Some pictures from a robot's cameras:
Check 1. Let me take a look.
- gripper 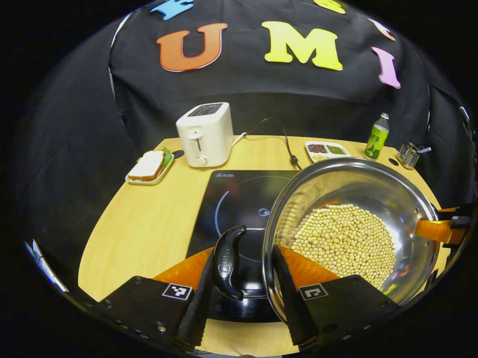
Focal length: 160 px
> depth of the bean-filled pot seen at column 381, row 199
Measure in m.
0.18
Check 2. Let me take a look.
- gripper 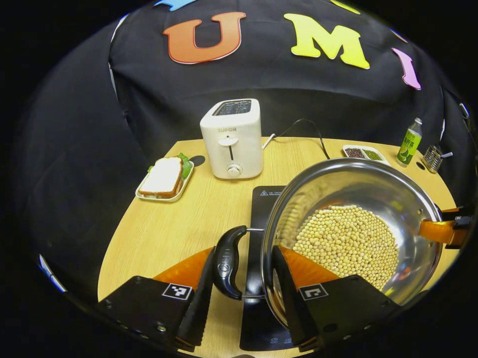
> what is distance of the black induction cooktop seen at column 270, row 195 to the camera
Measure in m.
0.27
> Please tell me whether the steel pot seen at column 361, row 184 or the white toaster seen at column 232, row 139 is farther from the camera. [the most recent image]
white toaster
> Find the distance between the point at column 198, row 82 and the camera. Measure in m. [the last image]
0.46
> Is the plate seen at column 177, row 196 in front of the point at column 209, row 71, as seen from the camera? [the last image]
yes
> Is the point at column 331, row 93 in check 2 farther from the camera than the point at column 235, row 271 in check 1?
yes
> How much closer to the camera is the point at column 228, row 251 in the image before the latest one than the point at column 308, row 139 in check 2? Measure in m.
0.39
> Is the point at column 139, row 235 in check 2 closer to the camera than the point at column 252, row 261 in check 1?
no
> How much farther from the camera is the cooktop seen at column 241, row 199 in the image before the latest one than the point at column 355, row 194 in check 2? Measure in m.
0.10
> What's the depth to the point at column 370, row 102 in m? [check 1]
0.48
